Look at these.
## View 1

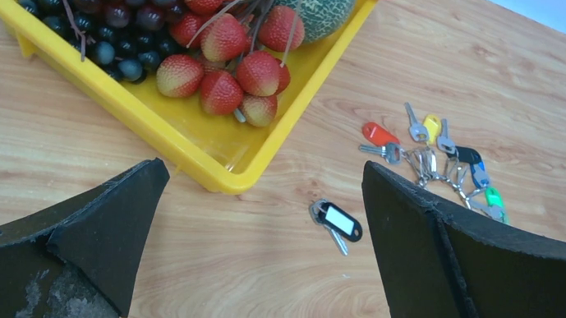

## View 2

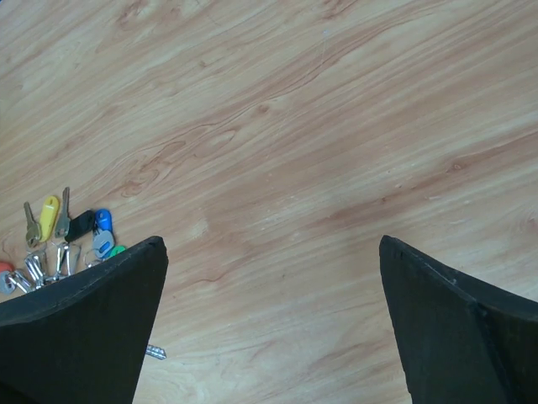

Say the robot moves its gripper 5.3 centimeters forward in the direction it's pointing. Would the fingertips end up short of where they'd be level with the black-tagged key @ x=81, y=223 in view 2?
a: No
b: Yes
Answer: b
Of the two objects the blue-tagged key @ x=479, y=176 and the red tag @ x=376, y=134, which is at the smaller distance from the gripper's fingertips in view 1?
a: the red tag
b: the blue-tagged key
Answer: a
